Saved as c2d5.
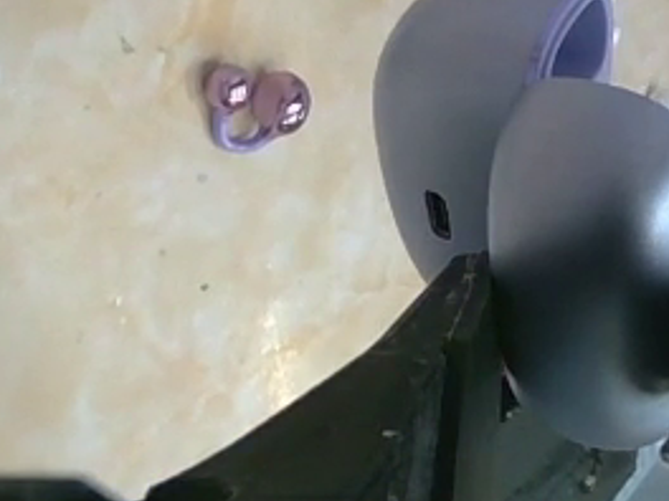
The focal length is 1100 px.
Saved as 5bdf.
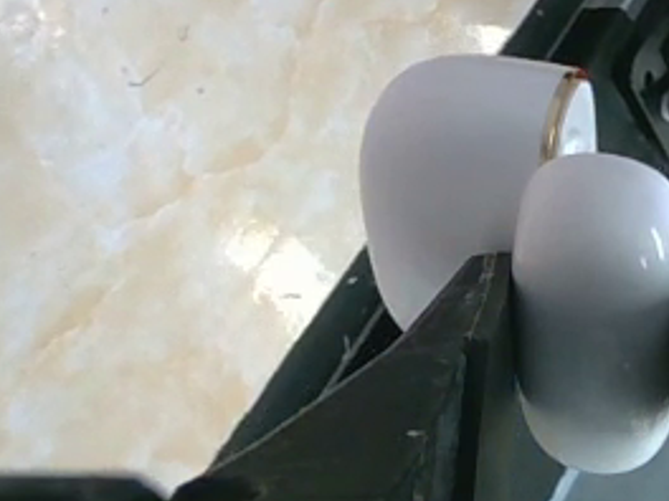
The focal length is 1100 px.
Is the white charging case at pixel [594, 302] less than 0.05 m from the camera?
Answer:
no
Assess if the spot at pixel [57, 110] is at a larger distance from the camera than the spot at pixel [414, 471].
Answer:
yes
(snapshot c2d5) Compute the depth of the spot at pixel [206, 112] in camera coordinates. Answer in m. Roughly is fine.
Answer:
0.32 m
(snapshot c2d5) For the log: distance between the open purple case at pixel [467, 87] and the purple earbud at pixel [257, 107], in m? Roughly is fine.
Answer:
0.19 m
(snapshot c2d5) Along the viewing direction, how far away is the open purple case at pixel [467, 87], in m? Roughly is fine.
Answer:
0.14 m
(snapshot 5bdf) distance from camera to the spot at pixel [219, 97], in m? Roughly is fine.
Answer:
0.30 m
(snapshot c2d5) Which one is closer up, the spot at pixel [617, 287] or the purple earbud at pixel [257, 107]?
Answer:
the spot at pixel [617, 287]
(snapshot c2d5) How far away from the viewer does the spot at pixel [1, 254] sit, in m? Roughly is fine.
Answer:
0.28 m
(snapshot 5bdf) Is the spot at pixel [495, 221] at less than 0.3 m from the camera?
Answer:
yes
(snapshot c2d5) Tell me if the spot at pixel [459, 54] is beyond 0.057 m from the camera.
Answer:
yes
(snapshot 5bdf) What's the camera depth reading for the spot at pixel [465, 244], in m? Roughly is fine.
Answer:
0.15 m
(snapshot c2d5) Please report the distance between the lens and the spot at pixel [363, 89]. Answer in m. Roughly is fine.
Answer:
0.36 m
